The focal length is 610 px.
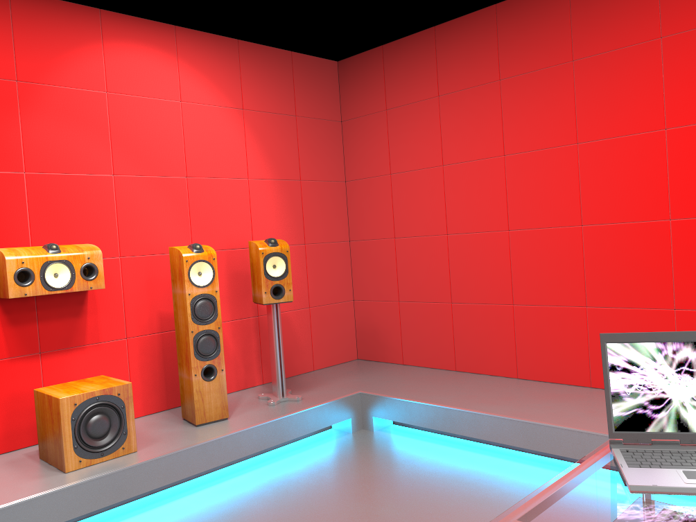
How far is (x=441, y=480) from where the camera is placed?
3.14 m

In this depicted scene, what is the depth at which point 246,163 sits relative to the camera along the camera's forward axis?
444 centimetres

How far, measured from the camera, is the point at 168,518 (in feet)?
9.55

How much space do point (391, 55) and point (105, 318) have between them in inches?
111

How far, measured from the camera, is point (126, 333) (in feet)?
12.4

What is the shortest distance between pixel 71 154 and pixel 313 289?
6.70 feet

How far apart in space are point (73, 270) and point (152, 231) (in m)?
0.67

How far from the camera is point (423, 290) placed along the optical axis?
15.3 ft

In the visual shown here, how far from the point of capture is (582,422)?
3136 millimetres

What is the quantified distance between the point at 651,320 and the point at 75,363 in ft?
10.9

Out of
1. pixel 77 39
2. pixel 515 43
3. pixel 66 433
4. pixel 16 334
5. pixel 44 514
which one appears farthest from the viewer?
pixel 515 43

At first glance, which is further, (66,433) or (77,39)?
(77,39)

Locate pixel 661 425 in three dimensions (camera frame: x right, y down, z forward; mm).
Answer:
(766, 401, 1500)

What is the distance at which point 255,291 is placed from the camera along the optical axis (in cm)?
401

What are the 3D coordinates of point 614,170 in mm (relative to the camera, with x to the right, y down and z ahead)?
(1559, -531, 3596)

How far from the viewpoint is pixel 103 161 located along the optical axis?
3694 millimetres

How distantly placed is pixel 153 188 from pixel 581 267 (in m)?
2.72

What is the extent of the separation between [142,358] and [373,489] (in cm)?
168

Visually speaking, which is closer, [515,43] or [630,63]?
[630,63]

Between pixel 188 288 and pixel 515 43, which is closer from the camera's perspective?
pixel 188 288

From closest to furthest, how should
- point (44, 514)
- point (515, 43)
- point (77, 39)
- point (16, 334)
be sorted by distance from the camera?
point (44, 514) < point (16, 334) < point (77, 39) < point (515, 43)

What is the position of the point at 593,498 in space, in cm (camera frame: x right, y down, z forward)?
(51, 49, 127)

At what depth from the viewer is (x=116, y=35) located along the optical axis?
377 cm
